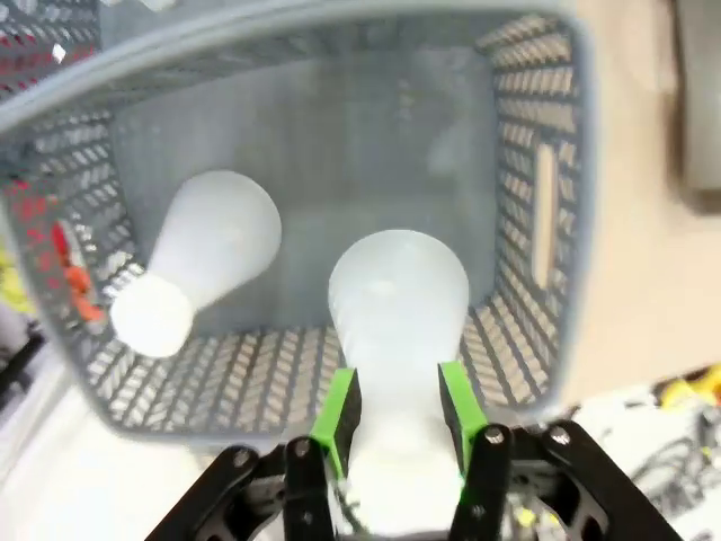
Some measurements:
depth at the spot at (336, 427): 115 mm
depth to the white conical flask @ (398, 299): 186 mm
distance from camera to the spot at (510, 224): 267 mm
